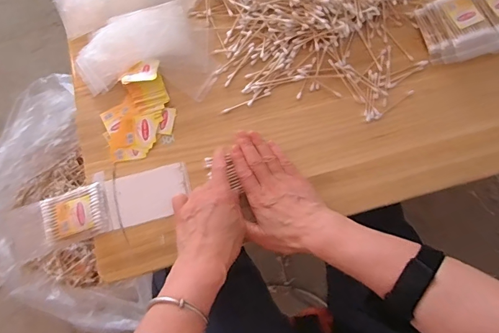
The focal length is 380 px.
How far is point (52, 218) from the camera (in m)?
0.47
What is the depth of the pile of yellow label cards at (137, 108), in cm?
51.9
